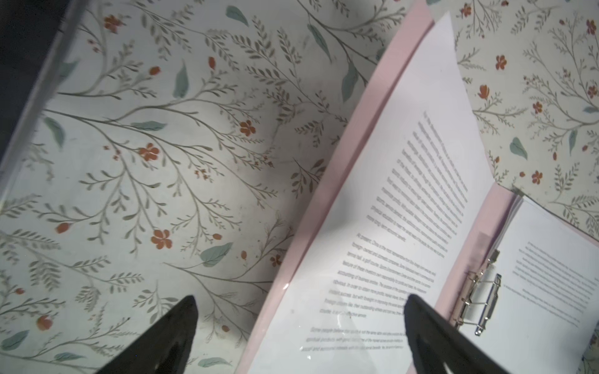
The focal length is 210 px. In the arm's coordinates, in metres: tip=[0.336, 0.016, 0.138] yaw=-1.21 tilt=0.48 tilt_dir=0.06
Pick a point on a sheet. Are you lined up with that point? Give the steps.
Sheet: at (383, 251)
Going straight down, the gripper lands at: (292, 286)
Gap right in the image ≈ 0.073 m
Gap up in the image ≈ 0.006 m
Image right, in the arm's axes = (cos(yaw), sin(yaw)) = (cos(-1.21), sin(-1.21)) = (0.353, -0.936)
Image up, in the arm's axes = (-sin(yaw), cos(yaw)) = (0.936, 0.353)
Move = gap right × image right + gap up × image up = 0.073 × (0.353, -0.936) + 0.006 × (0.936, 0.353) = (0.031, -0.066) m
Target = tip + move = (0.336, 0.016) + (0.031, -0.066) = (0.367, -0.050) m
Distance to move = √(0.031² + (-0.066)²) = 0.073 m
Lined up (within 0.02 m)? 0.073 ≥ 0.02, so no
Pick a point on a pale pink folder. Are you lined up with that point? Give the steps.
Pale pink folder: at (419, 22)
Going straight down, the gripper lands at: (292, 286)
Gap right in the image ≈ 0.063 m
Gap up in the image ≈ 0.128 m
Image right, in the arm's axes = (cos(yaw), sin(yaw)) = (cos(-1.21), sin(-1.21)) = (0.353, -0.936)
Image up, in the arm's axes = (-sin(yaw), cos(yaw)) = (0.936, 0.353)
Move = gap right × image right + gap up × image up = 0.063 × (0.353, -0.936) + 0.128 × (0.936, 0.353) = (0.142, -0.014) m
Target = tip + move = (0.336, 0.016) + (0.142, -0.014) = (0.478, 0.002) m
Distance to move = √(0.142² + (-0.014)²) = 0.143 m
Lined up (within 0.02 m)? 0.143 ≥ 0.02, so no
